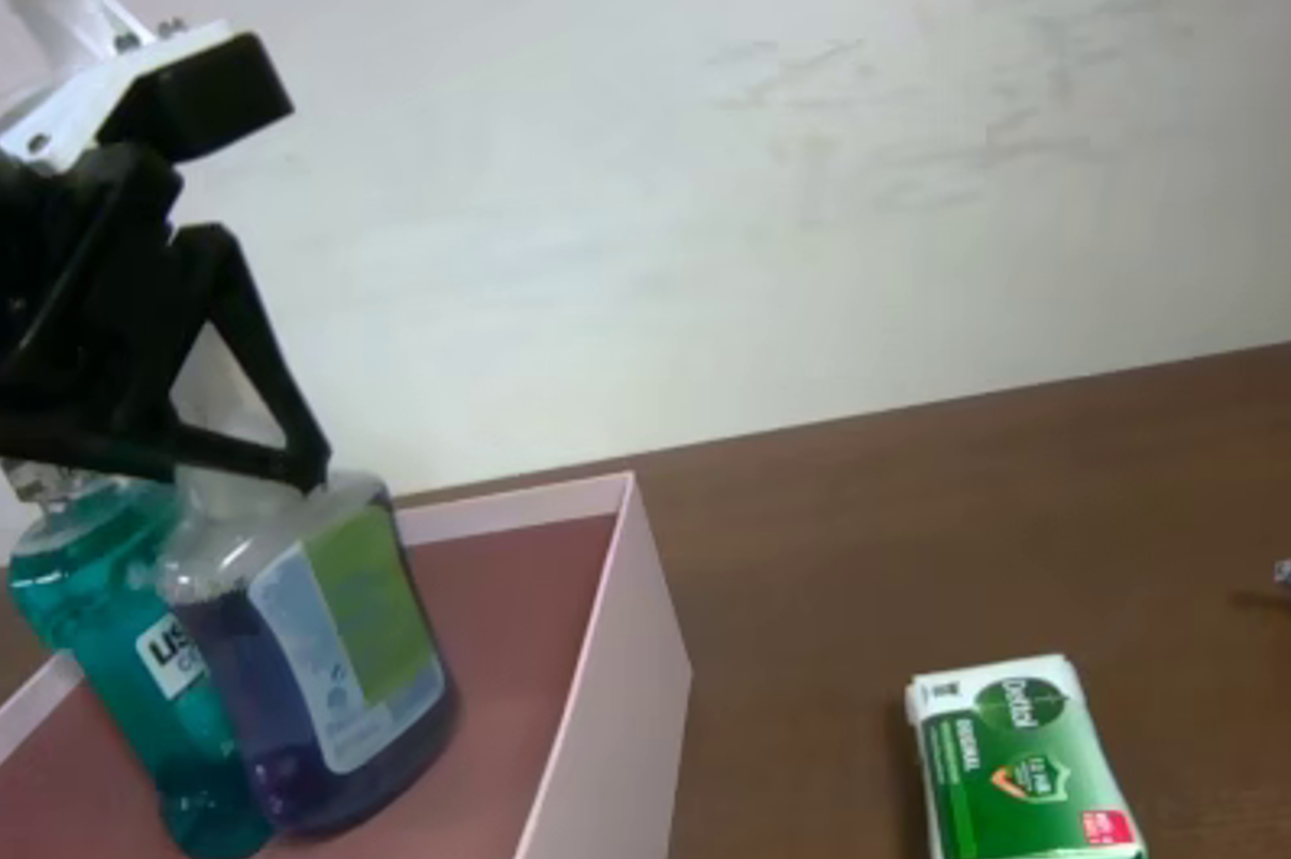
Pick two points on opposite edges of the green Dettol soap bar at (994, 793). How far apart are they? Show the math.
Physical size ~ 5.3 cm
Edge pixels: (929, 804), (1111, 775)
Size in pixels = sqrt((1111 - 929)**2 + (804 - 775)**2) = 184 px
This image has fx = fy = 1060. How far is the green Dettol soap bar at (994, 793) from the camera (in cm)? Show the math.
Distance from the camera = focal length * physical size / size in pixels = 1060 * 5.3 / 184 = 30.5 cm
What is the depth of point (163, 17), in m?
0.53
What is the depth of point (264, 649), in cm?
31.5
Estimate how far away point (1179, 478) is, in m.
0.49
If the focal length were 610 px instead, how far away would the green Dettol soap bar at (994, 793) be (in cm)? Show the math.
Distance from the camera = focal length * physical size / size in pixels = 610 * 5.3 / 184 = 17.6 cm
